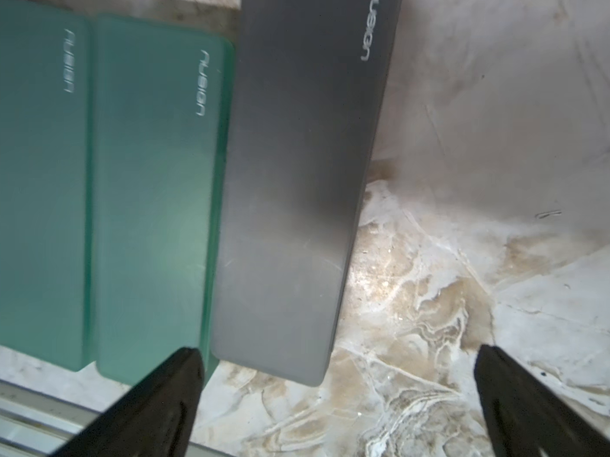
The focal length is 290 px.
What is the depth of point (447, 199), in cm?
15.7
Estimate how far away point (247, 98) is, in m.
0.13
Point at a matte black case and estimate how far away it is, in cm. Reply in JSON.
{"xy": [308, 88], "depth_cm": 12.9}
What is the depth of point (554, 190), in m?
0.15
